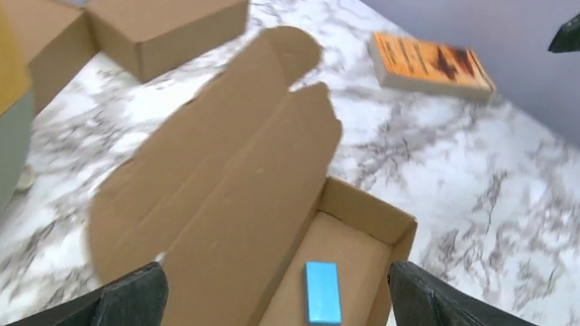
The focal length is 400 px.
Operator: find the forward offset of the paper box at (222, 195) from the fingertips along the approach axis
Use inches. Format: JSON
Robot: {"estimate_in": 3.7}
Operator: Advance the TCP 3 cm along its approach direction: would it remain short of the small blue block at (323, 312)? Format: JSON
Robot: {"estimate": true}
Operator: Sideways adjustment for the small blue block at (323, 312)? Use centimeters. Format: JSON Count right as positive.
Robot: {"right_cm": 3.1}
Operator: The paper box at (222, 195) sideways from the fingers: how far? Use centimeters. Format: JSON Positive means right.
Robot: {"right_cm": -3.9}
